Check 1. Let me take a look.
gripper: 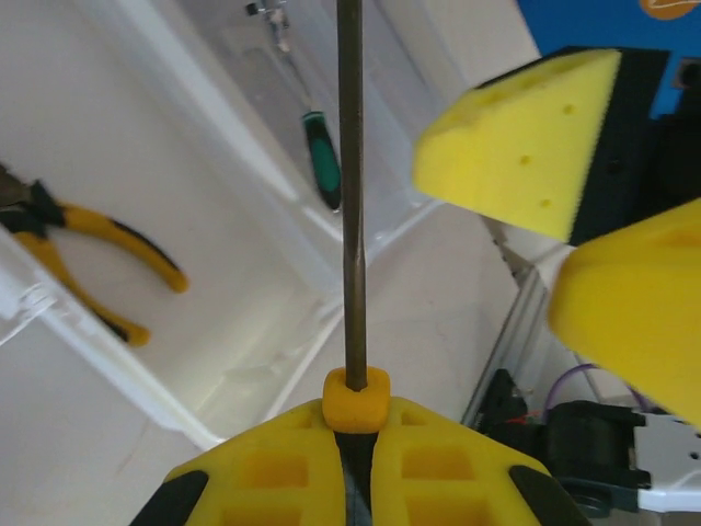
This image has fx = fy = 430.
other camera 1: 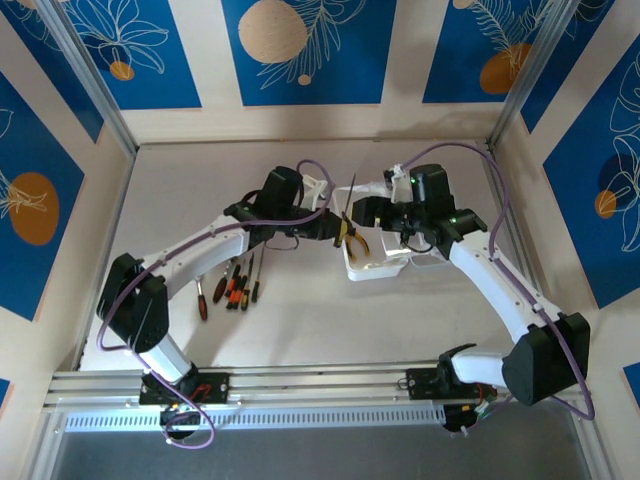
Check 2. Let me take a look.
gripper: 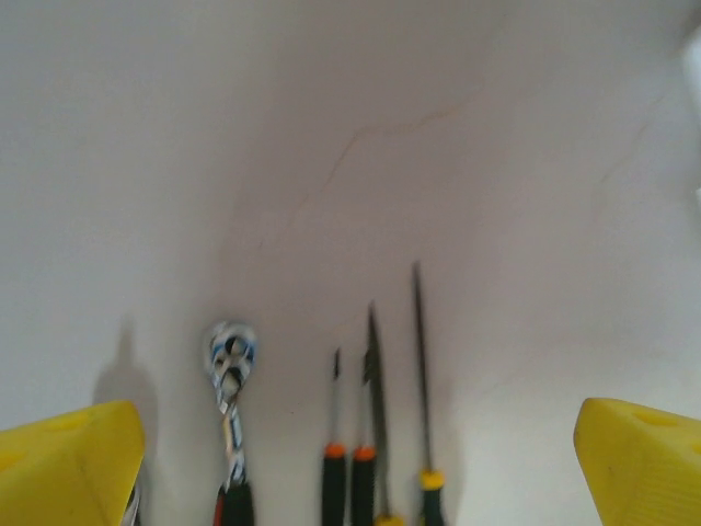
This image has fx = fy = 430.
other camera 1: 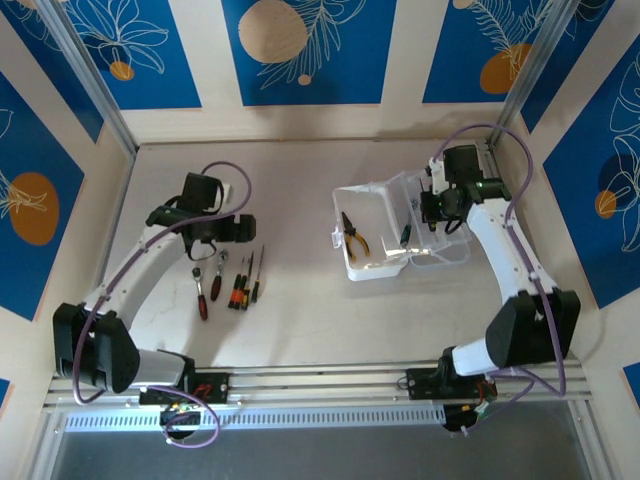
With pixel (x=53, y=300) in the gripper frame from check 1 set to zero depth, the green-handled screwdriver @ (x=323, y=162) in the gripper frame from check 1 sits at 9.2 cm.
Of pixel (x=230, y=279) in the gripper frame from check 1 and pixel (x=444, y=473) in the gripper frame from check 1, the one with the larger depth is pixel (x=230, y=279) in the gripper frame from check 1.
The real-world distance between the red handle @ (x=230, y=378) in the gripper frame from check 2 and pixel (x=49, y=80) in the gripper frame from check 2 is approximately 19.2 cm.
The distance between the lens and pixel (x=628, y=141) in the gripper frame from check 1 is 12.6 cm.
